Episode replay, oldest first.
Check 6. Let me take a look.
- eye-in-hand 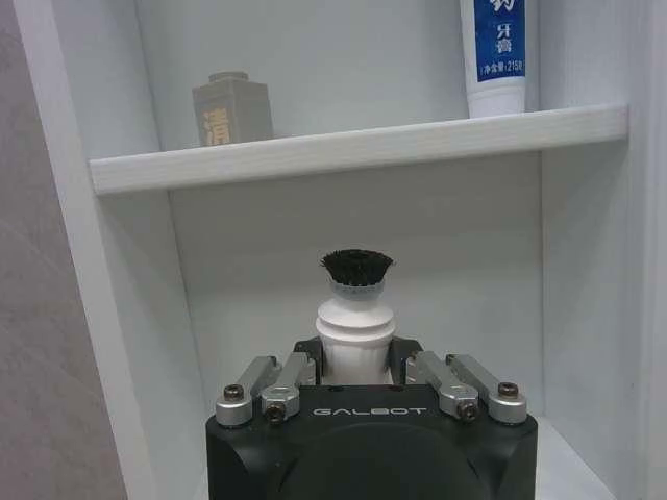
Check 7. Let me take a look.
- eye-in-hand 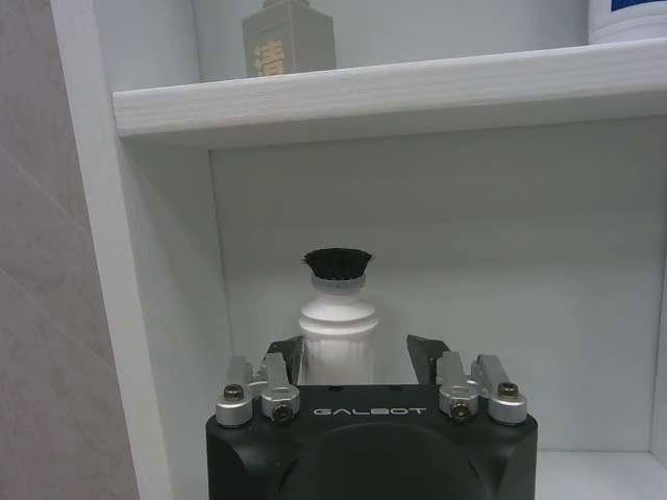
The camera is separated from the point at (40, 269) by 10.9 inches.
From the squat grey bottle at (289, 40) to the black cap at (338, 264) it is 4.1 inches.
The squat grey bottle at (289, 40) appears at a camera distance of 7.1 inches.
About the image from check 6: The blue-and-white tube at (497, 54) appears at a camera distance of 8.9 inches.
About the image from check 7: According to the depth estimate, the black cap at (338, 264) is 7.6 inches from the camera.
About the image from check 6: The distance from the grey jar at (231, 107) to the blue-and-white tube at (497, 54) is 6.0 inches.
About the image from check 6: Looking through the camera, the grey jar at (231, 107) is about 8.9 inches away.
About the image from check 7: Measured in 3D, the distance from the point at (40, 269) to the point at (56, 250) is 0.8 inches.
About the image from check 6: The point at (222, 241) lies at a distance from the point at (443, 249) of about 6.2 inches.
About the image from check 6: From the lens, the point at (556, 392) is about 11.4 inches away.
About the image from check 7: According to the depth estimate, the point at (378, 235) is 9.6 inches from the camera.
